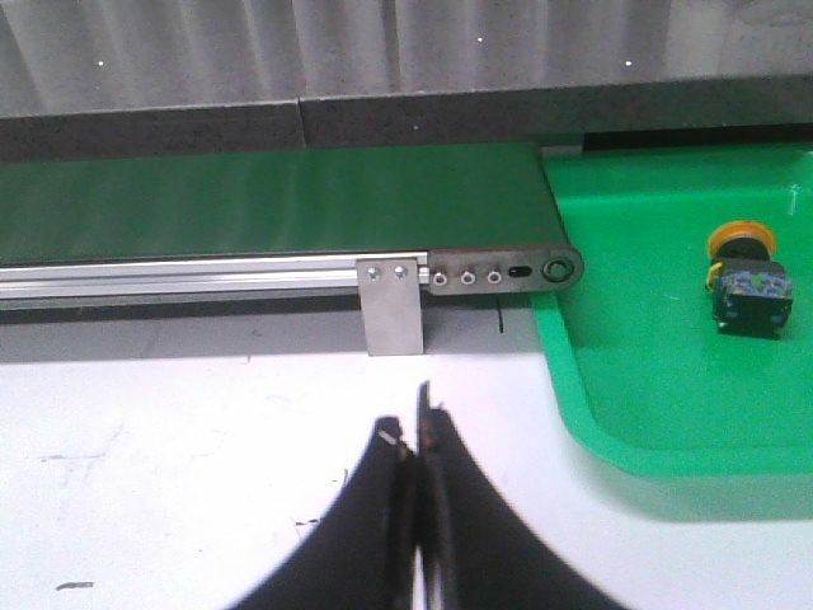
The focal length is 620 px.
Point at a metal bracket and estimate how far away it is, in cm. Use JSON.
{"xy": [390, 306], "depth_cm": 35.1}
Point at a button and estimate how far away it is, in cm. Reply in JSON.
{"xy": [745, 277], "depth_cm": 36.3}
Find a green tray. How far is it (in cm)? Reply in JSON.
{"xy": [634, 406], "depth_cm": 32.5}
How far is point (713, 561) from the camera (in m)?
0.253
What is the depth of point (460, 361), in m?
0.364
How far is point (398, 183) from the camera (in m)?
0.405
